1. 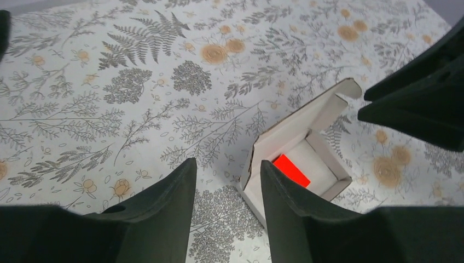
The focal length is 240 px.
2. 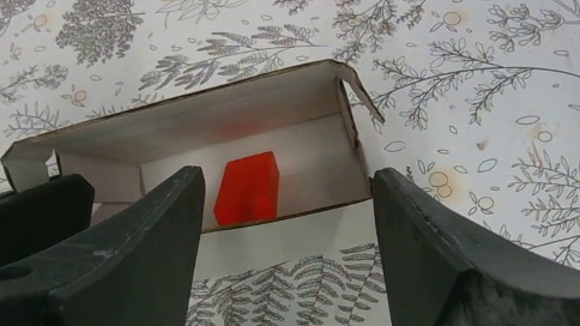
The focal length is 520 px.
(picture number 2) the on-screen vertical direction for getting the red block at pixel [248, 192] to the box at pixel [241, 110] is up
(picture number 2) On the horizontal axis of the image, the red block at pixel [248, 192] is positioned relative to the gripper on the left.
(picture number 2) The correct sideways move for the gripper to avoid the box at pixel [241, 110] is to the right.
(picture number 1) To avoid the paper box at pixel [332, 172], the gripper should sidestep left.
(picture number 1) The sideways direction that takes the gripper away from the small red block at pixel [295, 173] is left.
